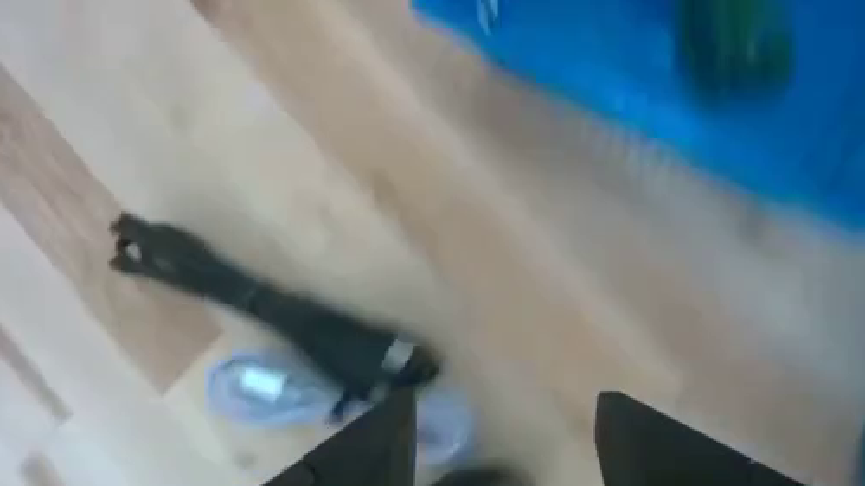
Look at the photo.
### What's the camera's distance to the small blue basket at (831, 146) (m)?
about 0.201 metres

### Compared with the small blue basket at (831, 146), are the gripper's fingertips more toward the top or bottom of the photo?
bottom

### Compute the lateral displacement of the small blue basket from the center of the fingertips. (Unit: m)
0.125 metres right

